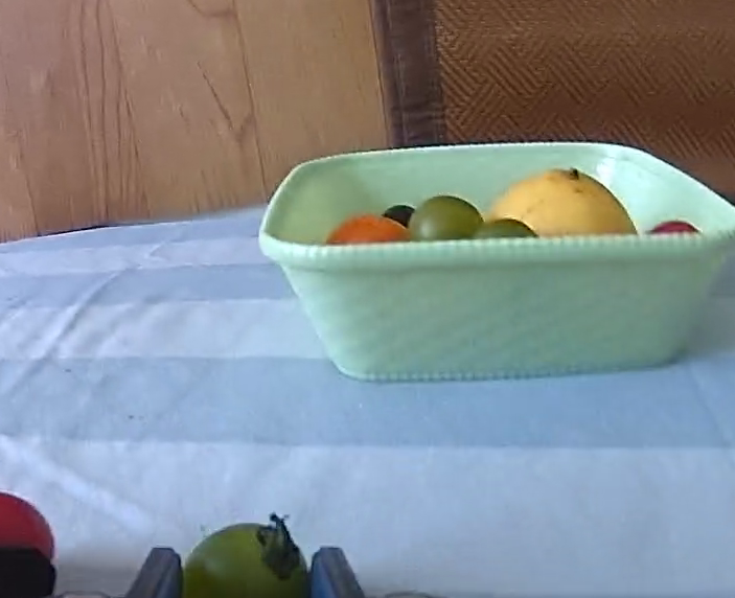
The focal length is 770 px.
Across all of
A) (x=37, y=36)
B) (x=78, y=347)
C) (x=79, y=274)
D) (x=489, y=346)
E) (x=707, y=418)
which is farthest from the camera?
(x=37, y=36)

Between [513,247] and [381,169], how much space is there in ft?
0.572

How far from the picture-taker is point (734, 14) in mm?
452

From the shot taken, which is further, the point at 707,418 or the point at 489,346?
the point at 489,346

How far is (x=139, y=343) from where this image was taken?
32.1 centimetres

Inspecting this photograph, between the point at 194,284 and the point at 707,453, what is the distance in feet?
0.856

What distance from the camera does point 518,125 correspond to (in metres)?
0.502

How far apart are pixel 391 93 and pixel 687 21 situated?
205 mm

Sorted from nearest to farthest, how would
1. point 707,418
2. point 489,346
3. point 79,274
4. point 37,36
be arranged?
point 707,418
point 489,346
point 79,274
point 37,36

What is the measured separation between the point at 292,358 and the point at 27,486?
0.369 feet

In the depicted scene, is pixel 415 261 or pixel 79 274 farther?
pixel 79 274

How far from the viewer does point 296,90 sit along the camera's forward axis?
51.4cm

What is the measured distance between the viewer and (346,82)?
509mm

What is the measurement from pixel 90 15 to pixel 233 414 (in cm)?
37.2

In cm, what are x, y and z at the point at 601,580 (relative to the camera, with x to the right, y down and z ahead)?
(5.8, 6.6, 17.4)

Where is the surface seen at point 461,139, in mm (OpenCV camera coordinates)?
(64, -106, 511)

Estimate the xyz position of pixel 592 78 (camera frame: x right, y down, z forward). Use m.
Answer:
(0.148, -0.143, 0.479)

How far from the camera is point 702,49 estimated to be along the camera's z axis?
462 millimetres

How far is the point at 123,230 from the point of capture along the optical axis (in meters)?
0.542

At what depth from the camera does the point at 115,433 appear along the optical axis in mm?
253

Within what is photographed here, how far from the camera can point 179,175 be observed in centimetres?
54.5

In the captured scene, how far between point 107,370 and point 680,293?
0.713 ft

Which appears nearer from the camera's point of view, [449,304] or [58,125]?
[449,304]
